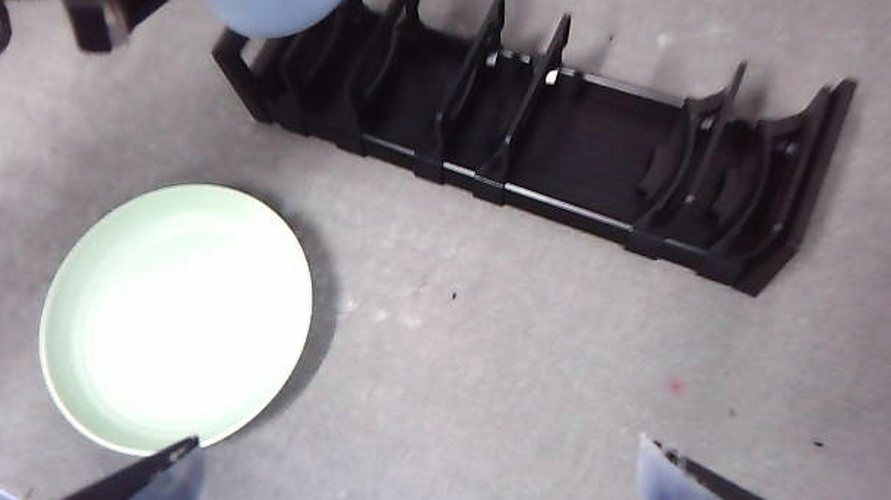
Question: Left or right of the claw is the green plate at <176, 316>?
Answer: left

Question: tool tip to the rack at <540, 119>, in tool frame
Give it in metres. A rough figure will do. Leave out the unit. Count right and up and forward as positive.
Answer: [0.08, 0.04, 0.40]

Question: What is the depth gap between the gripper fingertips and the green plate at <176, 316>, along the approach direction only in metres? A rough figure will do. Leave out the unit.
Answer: 0.35

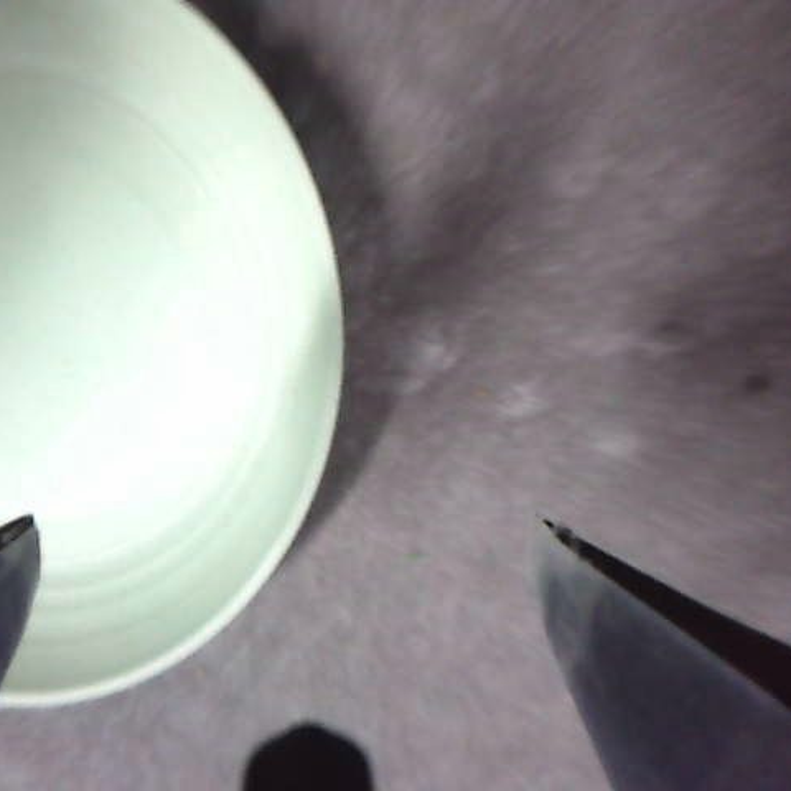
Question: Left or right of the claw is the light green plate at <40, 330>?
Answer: left

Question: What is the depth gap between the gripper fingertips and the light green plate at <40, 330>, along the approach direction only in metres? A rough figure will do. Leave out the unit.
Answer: 0.09

